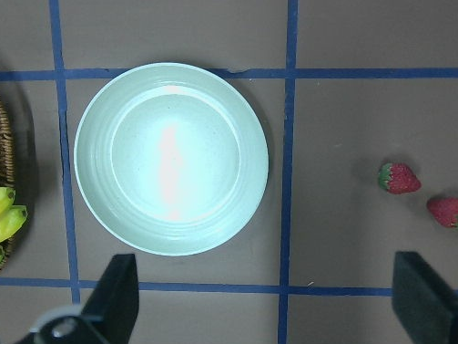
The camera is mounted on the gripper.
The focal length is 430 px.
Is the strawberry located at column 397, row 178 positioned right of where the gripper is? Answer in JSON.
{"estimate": true}

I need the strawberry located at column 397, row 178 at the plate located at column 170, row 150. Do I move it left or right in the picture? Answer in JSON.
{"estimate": "left"}

